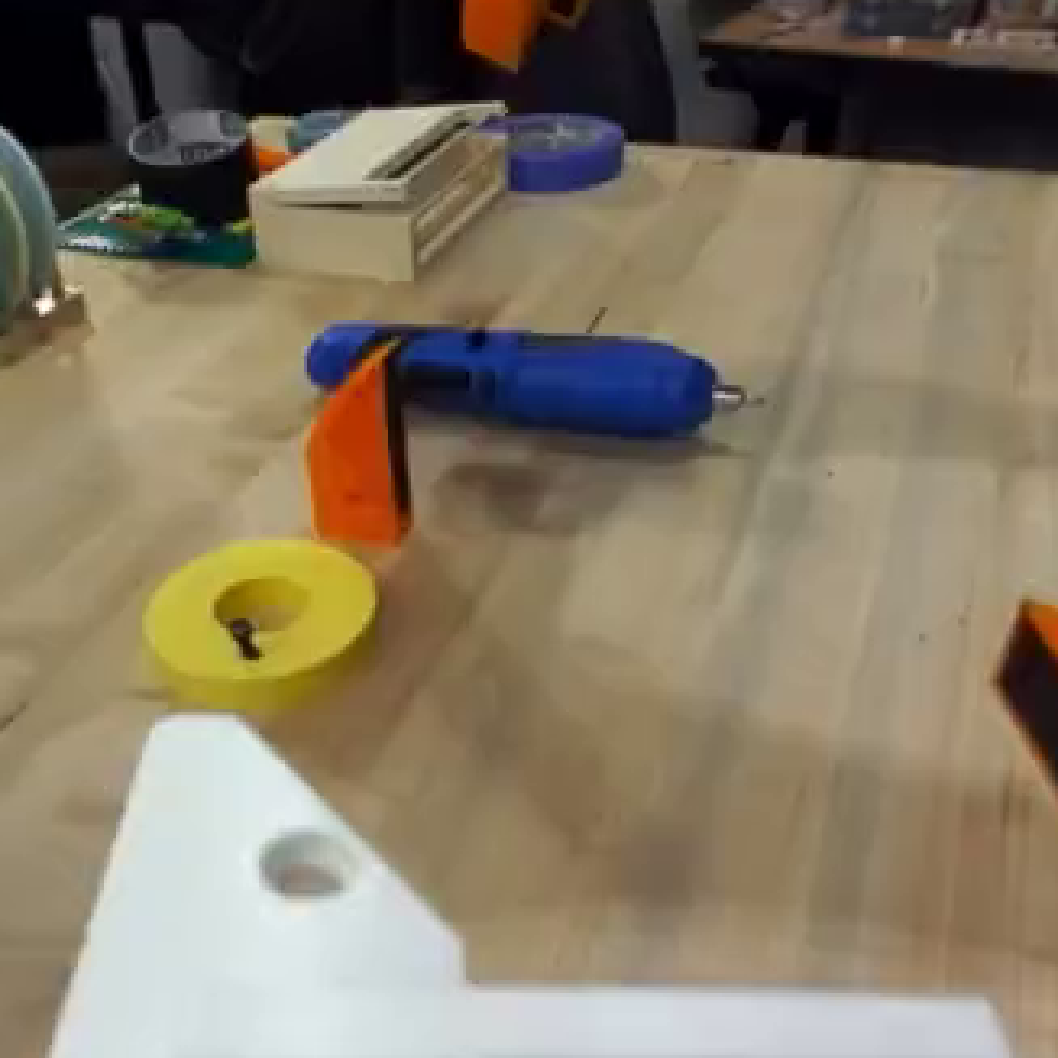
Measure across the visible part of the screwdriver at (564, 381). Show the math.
Actual span ≈ 22.5 cm
Edge pixels: (308, 358), (752, 399)
Span in the image = √((752 - 308)² + (399 - 358)²) = 446 px
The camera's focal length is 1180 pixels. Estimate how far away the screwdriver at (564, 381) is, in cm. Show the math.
Depth = focal length × actual span / span in the image = 1180 × 22.5 / 446 = 59.5 cm
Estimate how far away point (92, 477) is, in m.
0.567
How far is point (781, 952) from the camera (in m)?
0.331
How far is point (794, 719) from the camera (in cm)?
40.6
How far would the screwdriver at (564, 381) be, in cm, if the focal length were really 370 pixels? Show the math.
Depth = focal length × actual span / span in the image = 370 × 22.5 / 446 = 18.7 cm
